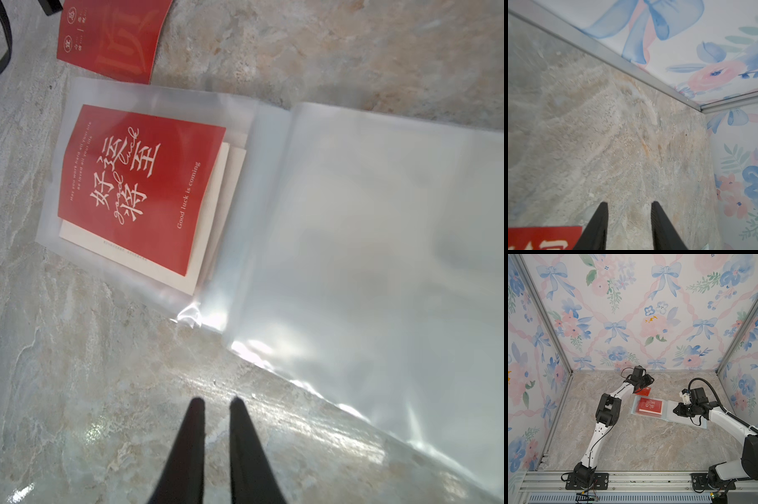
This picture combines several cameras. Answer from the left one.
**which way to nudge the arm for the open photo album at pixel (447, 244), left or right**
Right

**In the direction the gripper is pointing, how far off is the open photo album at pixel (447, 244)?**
About 62mm

